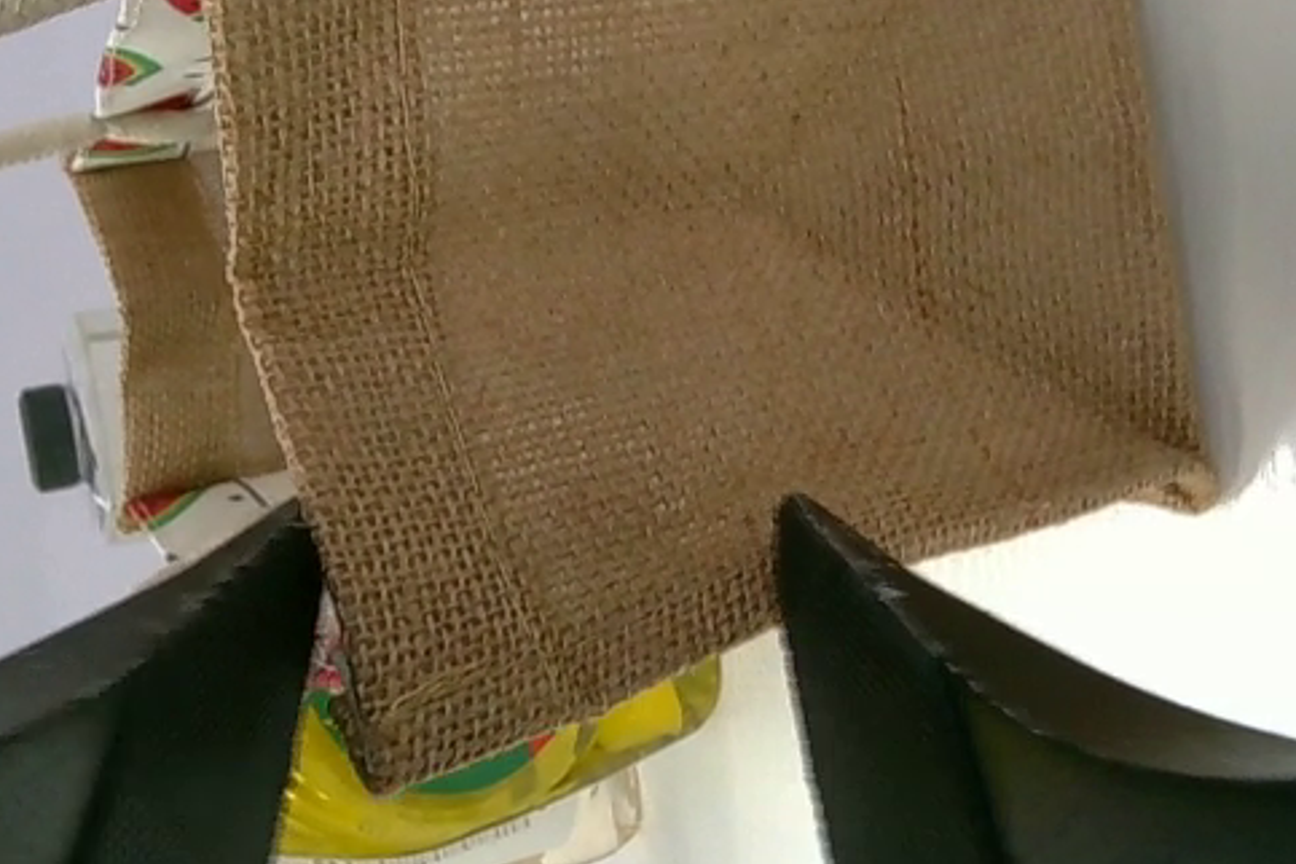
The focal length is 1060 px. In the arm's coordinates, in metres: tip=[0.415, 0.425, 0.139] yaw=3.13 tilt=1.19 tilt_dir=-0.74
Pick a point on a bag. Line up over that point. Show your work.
Bag: at (680, 165)
Where the gripper would land: (1087, 412)
Error right in the picture ≈ -0.011 m
Error up in the picture ≈ 0.047 m
Picture right, in the arm's axes = (cos(yaw), sin(yaw)) = (cos(3.13), sin(3.13)) = (-1.000, 0.012)
Picture up, in the arm's axes = (-sin(yaw), cos(yaw)) = (-0.012, -1.000)
Move = error right · picture right + error up · picture up = -0.011 · (-1.000, 0.012) + 0.047 · (-0.012, -1.000) = (0.010, -0.047) m
Goal = tip + move = (0.415, 0.425) + (0.010, -0.047) = (0.425, 0.378) m
Distance to move = √(0.010² + (-0.047)²) = 0.048 m
Lined up before the move (within 0.02 m)? 0.048 ≥ 0.02, so no
